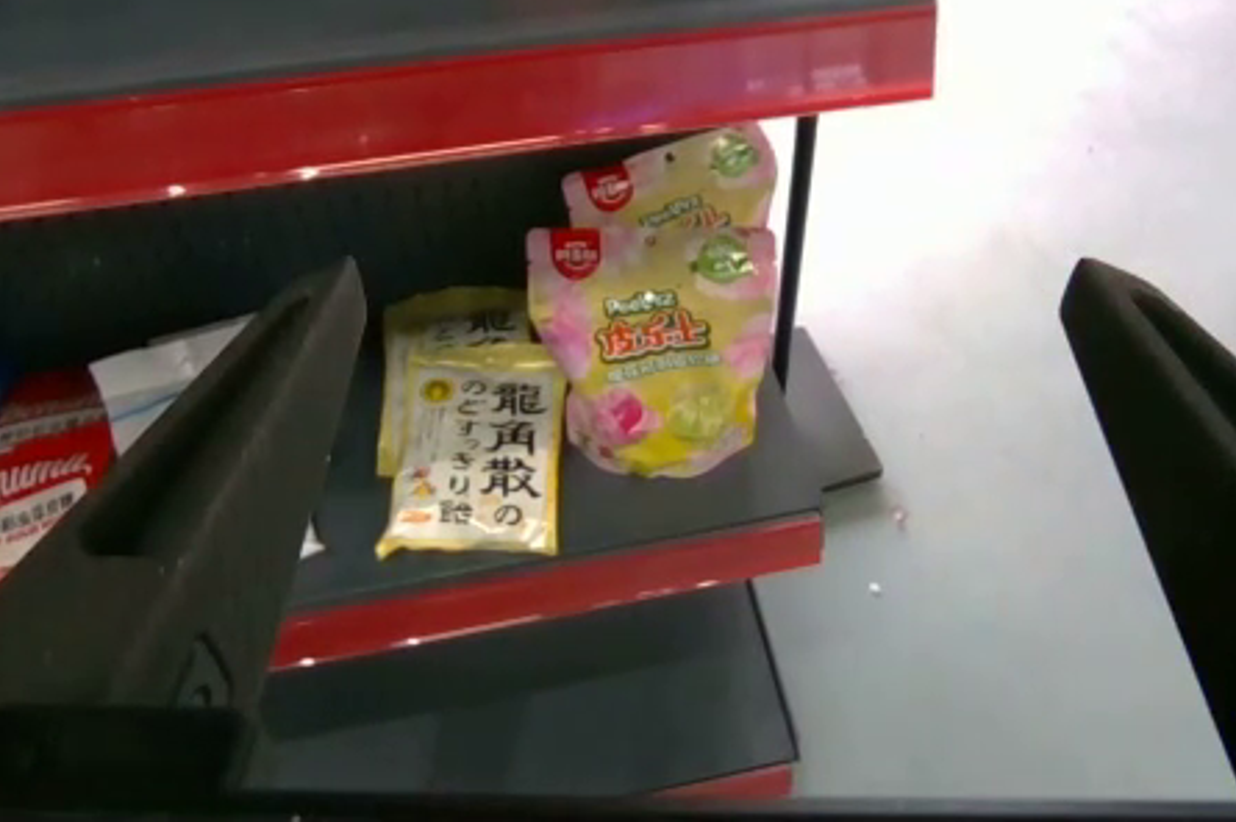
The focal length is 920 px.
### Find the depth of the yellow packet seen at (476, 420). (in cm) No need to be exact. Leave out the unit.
74

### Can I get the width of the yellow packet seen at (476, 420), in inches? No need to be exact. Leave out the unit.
5

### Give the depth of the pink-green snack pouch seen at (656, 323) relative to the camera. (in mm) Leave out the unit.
654

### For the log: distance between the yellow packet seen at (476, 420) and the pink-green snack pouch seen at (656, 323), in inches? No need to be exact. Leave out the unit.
7

